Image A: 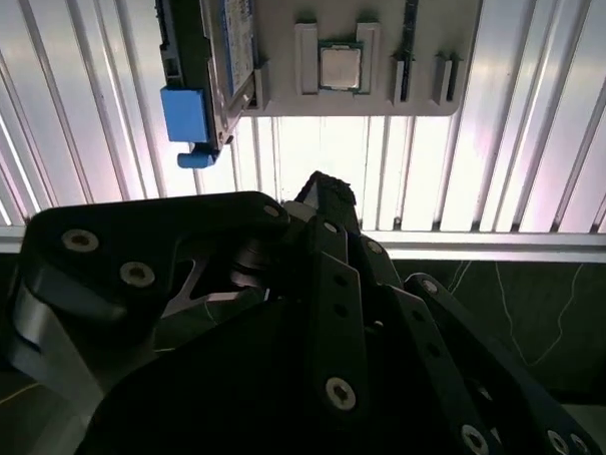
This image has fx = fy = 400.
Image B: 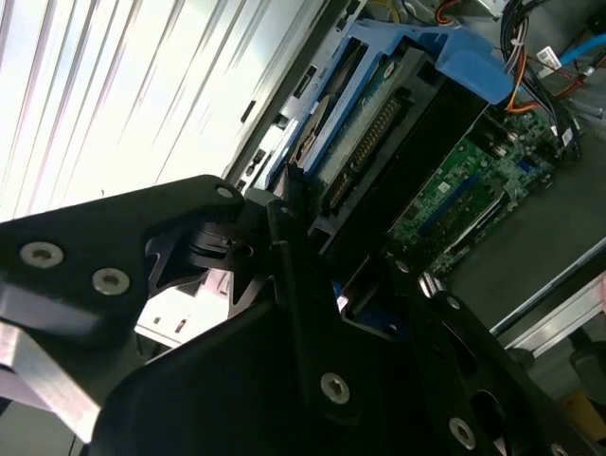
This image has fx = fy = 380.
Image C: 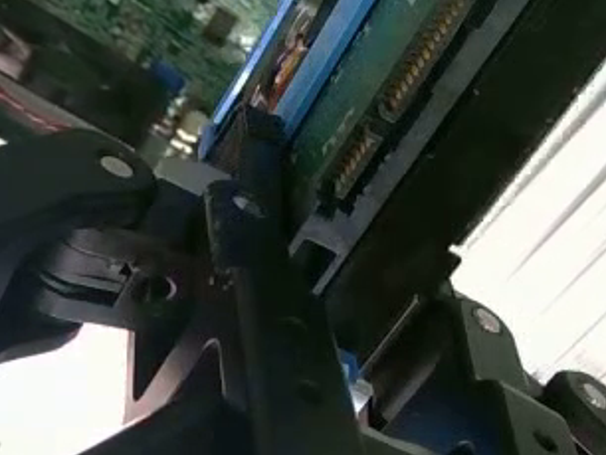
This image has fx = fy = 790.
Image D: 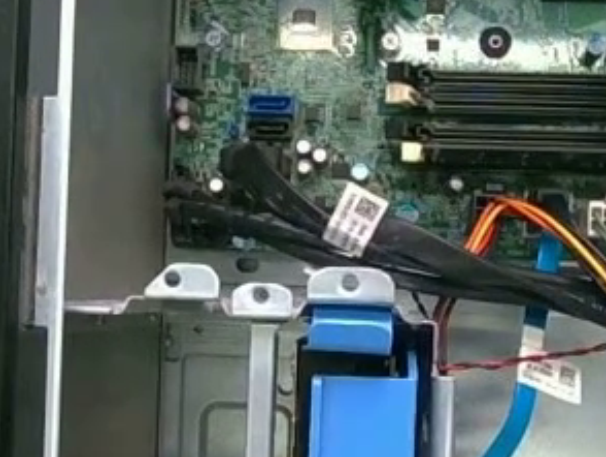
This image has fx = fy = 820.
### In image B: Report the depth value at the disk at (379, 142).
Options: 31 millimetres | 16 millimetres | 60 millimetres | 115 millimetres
115 millimetres

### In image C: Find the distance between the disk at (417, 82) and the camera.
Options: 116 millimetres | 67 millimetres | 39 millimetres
116 millimetres

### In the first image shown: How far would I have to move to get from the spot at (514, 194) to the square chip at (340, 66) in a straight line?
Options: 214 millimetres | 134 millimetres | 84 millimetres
214 millimetres

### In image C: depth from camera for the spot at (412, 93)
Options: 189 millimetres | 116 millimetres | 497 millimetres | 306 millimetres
116 millimetres

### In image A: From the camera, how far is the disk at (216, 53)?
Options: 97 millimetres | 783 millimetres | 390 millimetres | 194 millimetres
194 millimetres

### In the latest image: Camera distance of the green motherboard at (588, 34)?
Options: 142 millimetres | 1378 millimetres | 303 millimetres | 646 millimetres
303 millimetres

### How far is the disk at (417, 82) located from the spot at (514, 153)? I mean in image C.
18 millimetres

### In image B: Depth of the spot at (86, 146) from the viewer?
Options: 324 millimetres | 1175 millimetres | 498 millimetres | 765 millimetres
498 millimetres

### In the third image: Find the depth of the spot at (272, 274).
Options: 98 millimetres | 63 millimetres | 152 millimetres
98 millimetres

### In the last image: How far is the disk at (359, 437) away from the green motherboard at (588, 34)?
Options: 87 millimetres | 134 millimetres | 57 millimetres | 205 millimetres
205 millimetres

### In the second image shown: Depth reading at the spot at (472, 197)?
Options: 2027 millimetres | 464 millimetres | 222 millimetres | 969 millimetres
464 millimetres

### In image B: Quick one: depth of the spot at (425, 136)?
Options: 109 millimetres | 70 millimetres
109 millimetres

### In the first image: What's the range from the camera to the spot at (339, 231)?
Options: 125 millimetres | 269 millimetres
125 millimetres

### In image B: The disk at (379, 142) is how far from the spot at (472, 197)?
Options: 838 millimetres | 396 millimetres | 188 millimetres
396 millimetres

